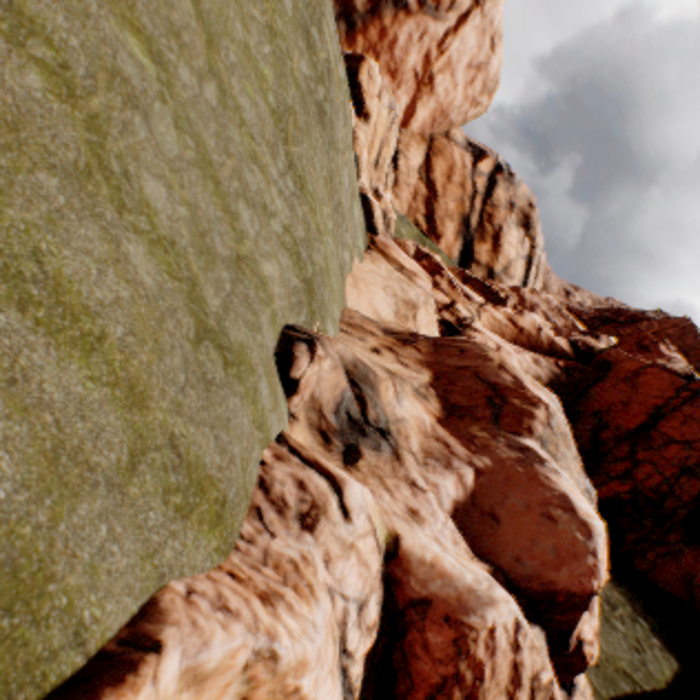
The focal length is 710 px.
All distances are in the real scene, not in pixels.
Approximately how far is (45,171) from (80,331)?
7.53ft

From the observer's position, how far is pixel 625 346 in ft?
147

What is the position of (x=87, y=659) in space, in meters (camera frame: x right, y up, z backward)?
(-2.70, -3.19, -7.40)

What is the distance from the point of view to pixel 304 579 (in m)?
11.0

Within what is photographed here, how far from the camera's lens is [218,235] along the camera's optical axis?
1374 cm

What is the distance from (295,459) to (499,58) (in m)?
55.8

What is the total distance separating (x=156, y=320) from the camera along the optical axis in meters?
10.7

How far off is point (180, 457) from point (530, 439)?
40.4 feet

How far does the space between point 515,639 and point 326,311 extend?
387 inches

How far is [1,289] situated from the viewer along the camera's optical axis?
26.5 ft

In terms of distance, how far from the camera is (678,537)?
3540 centimetres

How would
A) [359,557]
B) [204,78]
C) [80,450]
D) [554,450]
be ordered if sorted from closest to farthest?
[80,450], [359,557], [204,78], [554,450]

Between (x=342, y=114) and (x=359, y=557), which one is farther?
(x=342, y=114)

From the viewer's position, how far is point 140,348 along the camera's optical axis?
1008cm

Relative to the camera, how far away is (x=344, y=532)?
1272 centimetres

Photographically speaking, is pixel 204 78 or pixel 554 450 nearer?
pixel 204 78

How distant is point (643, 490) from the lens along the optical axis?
3528 centimetres

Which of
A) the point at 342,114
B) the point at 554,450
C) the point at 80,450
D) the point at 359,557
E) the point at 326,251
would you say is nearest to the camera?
the point at 80,450

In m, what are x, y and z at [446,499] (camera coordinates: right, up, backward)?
(2.31, -3.55, -16.84)

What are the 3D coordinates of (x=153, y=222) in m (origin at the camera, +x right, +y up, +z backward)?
(-3.20, 2.09, -11.65)

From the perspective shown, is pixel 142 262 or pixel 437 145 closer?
pixel 142 262

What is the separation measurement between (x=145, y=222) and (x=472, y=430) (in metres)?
11.4

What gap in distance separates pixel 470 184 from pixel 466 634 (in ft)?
177
